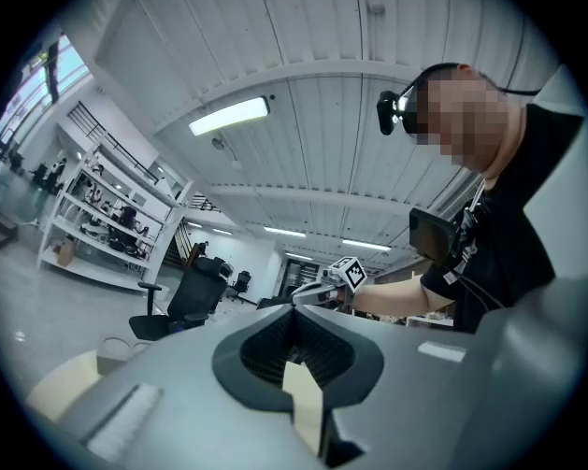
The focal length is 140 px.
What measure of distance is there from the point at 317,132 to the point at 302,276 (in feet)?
16.13

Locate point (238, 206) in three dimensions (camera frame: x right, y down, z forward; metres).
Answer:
(-1.691, -0.864, 4.112)

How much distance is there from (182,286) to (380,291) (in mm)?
1579

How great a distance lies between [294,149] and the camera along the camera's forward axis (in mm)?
1830

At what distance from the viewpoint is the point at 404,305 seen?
27.6 centimetres

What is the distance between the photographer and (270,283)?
522.4 cm

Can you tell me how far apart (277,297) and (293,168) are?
1934 mm

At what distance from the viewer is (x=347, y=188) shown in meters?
2.26

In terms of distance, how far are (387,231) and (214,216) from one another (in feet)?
19.28

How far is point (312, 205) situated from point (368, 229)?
1.56 m

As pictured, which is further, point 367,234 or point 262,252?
point 262,252

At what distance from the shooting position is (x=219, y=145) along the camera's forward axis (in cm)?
154.6

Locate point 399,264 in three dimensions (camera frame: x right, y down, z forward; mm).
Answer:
(3708, 1051, 4241)

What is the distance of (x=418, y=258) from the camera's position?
312.3cm

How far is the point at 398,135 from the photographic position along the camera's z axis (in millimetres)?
1178

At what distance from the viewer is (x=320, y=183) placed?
92.80 inches

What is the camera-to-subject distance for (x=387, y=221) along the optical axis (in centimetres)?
272.7

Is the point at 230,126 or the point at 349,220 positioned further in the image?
the point at 349,220

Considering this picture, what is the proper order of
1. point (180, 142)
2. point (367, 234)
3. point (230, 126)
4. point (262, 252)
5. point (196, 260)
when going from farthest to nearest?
point (262, 252)
point (367, 234)
point (180, 142)
point (230, 126)
point (196, 260)

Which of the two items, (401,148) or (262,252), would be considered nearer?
(401,148)

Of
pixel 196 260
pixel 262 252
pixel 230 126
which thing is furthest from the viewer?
pixel 262 252

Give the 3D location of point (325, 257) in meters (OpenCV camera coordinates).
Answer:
(1.212, 0.858, 5.270)

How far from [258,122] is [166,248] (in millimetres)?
2913
